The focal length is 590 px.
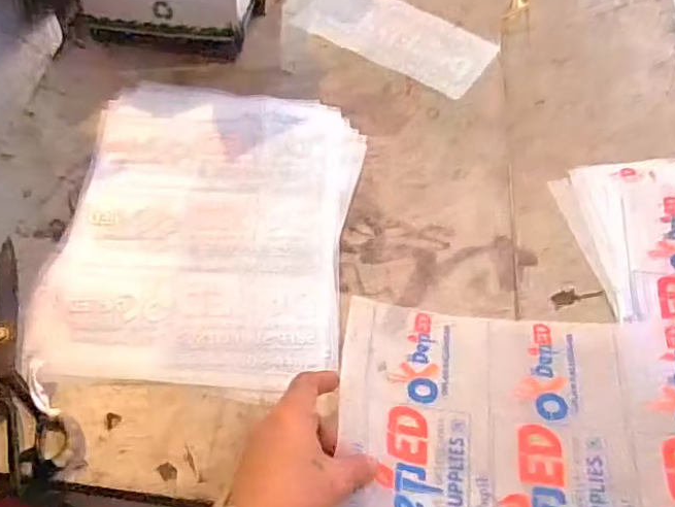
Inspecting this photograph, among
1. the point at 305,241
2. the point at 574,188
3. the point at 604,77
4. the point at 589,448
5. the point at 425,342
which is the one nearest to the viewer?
the point at 589,448

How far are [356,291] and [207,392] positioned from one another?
0.168 metres

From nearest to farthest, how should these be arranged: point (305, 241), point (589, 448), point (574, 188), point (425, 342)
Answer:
point (589, 448) < point (425, 342) < point (305, 241) < point (574, 188)

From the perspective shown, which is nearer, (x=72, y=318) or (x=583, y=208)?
(x=72, y=318)

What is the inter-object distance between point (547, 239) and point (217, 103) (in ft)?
1.275

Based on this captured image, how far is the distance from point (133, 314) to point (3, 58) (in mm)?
421

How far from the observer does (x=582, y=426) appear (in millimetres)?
473

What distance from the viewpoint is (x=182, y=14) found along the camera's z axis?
0.691 metres

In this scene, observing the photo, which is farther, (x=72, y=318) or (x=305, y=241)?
(x=305, y=241)

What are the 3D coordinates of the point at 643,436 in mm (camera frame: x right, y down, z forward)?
(233, 143, 461)

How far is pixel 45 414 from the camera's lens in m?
0.443

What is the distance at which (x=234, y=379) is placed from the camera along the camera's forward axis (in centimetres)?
48.6

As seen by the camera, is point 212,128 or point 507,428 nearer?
point 507,428

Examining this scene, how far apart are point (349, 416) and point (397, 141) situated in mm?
346

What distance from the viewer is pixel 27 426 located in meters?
0.437

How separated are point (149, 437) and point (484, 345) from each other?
297mm

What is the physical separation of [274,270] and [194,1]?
1.096ft

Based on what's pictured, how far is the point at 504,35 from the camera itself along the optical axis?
2.598 ft

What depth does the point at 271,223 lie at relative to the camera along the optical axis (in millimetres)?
589

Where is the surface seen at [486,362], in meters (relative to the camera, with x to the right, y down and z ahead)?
(0.127, 0.096, 0.513)

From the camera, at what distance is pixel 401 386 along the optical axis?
494 mm

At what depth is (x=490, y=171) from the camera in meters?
0.667

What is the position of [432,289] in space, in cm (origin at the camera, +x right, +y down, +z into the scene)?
(8.8, 3.7, 56.9)
